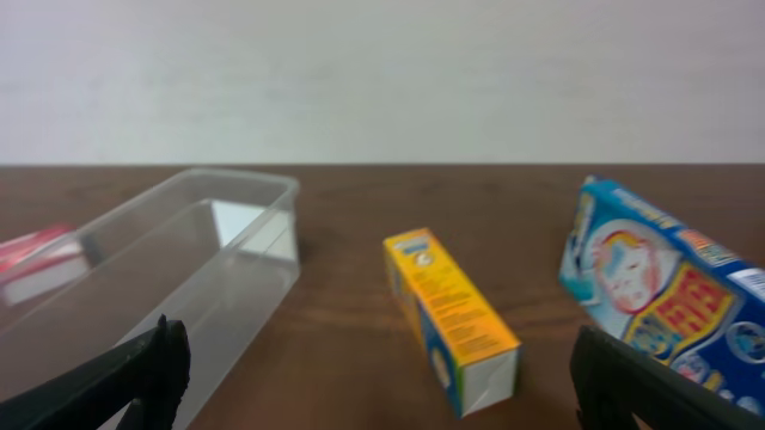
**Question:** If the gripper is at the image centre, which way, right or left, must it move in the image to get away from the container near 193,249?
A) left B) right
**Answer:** B

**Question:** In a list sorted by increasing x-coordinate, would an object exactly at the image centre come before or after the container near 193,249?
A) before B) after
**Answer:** B

